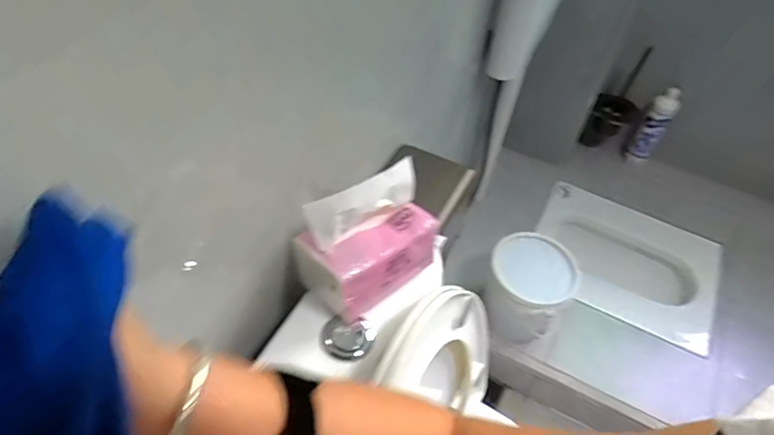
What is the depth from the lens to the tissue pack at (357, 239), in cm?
60.0
